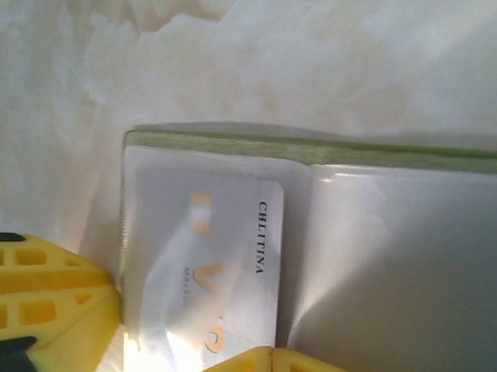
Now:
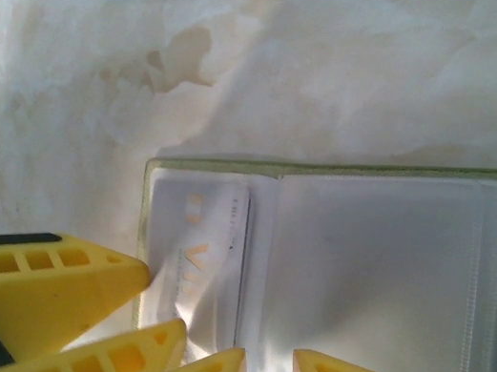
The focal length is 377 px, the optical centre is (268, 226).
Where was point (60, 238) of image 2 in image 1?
[23, 242]
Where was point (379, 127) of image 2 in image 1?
[492, 87]
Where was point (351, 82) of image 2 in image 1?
[446, 10]
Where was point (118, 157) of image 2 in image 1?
[99, 122]
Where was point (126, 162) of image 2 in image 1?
[109, 129]
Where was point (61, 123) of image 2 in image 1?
[27, 74]
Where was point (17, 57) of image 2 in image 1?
out of view
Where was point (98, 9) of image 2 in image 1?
out of view
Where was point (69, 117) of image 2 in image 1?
[35, 67]
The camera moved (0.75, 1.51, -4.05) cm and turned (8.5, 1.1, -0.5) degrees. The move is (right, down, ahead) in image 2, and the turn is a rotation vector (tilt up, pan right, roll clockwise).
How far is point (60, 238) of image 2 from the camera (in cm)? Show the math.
Match in image 1: (23, 242)
Lens distortion: small
With the camera's turn undone = (23, 242) rotated by (-8.5, -1.1, 0.5) degrees = (8, 297)
Disparity in y = 297 - 238 = 59 px
Pixels from centre = 297 - 226 = 71 px
Depth = (focal length * move down - pixels from centre * move ahead) / disparity = (377 * 1.51 - 71 * (-4.05)) / 59 = (569.27 - (-287.55)) / 59 = 856.82 / 59 = 14.5 cm
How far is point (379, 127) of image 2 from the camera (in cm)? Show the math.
Match in image 1: (492, 87)
Lens distortion: small
With the camera's turn undone = (492, 87) rotated by (-8.5, -1.1, 0.5) degrees = (474, 151)
Disparity in x = 474 - 379 = 95 px
Pixels from centre = 474 - 268 = 206 px
Depth = (focal length * move right - pixels from centre * move ahead) / disparity = (377 * 0.75 - 206 * (-4.05)) / 95 = (282.75 - (-834.3)) / 95 = 1117.05 / 95 = 11.8 cm
